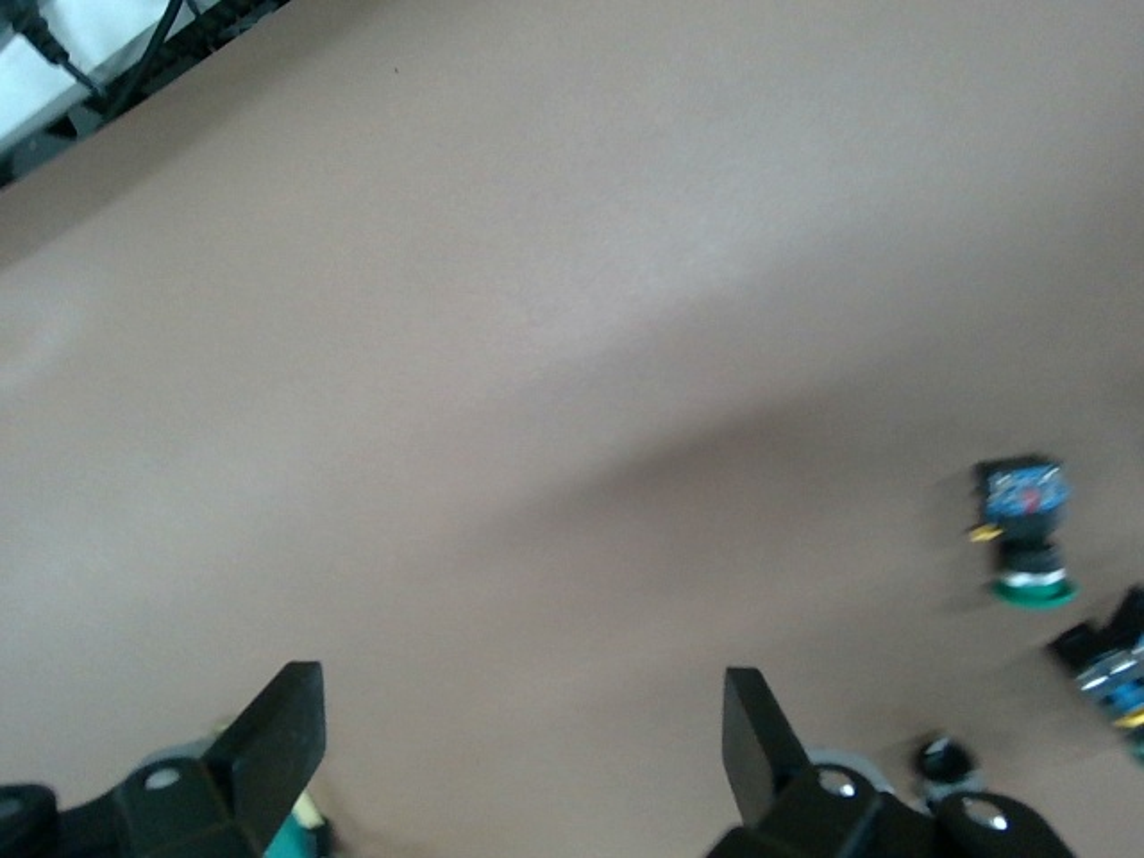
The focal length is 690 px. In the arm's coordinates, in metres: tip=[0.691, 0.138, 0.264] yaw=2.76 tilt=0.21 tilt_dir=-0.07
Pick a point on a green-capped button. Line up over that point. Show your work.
Green-capped button: pixel (1025, 533)
Where the gripper would land: (641, 451)
Error right in the image ≈ 0.211 m
Error up in the image ≈ -0.035 m
Image right, in the arm's axes = (cos(yaw), sin(yaw)) = (cos(2.76), sin(2.76)) = (-0.928, 0.372)
Image up, in the arm's axes = (-sin(yaw), cos(yaw)) = (-0.372, -0.928)
Move = error right × image right + error up × image up = 0.211 × (-0.928, 0.372) + (-0.035) × (-0.372, -0.928) = (-0.183, 0.111) m
Target = tip + move = (0.691, 0.138) + (-0.183, 0.111) = (0.508, 0.249) m
Length of the move = √((-0.183)² + 0.111²) = 0.214 m
Lined up already (within 0.02 m)? 0.214 ≥ 0.02, so no
